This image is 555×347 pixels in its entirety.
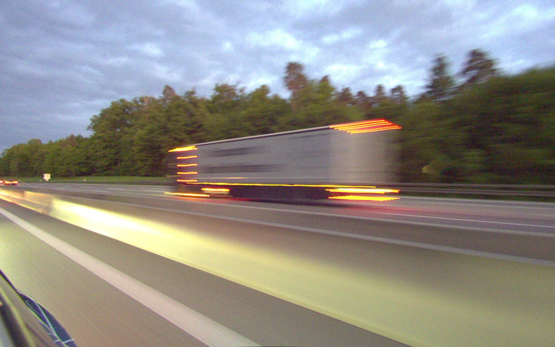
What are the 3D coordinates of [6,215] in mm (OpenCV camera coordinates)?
(-11314, 1777, 12232)

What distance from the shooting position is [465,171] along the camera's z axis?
3242 cm

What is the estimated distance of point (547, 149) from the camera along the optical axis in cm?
3004

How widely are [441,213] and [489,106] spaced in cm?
3039

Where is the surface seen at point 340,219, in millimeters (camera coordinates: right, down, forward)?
(2454, 1630, 10434)

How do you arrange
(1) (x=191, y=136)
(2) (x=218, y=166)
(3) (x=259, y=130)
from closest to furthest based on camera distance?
(2) (x=218, y=166) → (3) (x=259, y=130) → (1) (x=191, y=136)

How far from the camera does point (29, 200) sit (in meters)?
15.2

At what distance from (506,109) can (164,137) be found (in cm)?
5954

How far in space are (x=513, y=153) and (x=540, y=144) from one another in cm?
224

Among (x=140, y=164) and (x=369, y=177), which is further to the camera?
(x=140, y=164)

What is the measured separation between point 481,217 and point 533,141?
27.9 metres

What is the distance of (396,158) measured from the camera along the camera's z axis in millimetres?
12176

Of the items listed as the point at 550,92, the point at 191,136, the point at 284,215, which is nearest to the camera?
the point at 284,215

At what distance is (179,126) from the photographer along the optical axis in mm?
60523

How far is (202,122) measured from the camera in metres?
58.4

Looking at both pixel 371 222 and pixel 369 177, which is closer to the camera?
pixel 371 222

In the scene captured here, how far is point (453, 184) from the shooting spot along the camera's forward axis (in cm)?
2223

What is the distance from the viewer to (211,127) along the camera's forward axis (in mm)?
59104

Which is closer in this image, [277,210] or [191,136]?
[277,210]

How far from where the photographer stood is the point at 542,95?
96.9 ft

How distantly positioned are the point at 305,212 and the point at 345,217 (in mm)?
2133

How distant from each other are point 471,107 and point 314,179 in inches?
1172

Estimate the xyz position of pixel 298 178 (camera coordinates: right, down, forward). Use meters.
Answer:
(1.36, 0.32, 15.44)
